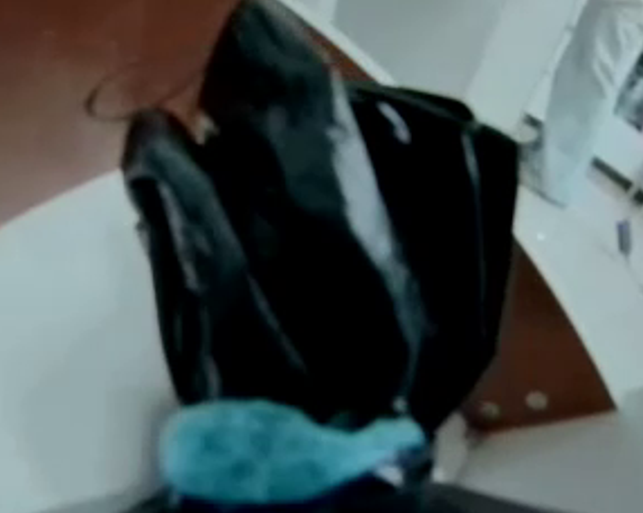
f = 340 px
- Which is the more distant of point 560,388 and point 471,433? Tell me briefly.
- Looks like point 471,433.
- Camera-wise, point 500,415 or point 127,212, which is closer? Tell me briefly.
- Going with point 127,212.
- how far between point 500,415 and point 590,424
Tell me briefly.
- Around 5.4 centimetres, point to point.
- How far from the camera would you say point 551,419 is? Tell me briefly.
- Depth: 16.2 centimetres.
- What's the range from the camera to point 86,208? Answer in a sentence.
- The depth is 14.4 centimetres.
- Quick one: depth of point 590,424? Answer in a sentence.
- Its depth is about 14.2 centimetres.
